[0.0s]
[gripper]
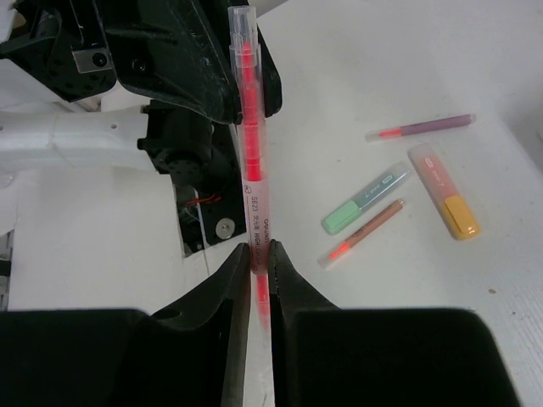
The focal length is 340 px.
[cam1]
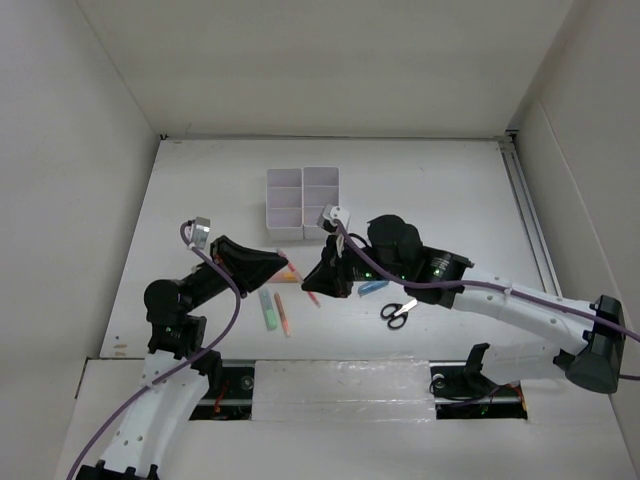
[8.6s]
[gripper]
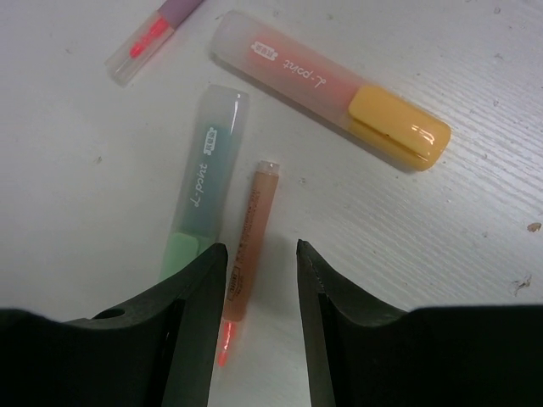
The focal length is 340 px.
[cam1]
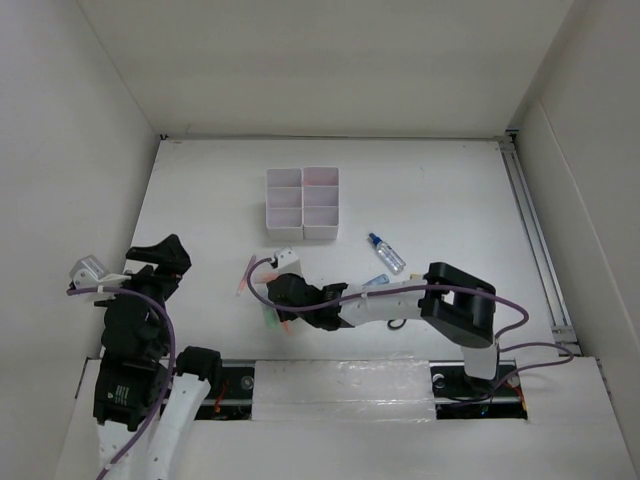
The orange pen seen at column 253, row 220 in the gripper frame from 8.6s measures 1.2 centimetres across.
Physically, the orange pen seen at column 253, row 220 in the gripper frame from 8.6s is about 10.8 centimetres in length.
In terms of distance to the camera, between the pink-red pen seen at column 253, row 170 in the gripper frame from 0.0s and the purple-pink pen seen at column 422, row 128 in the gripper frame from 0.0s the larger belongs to the purple-pink pen.
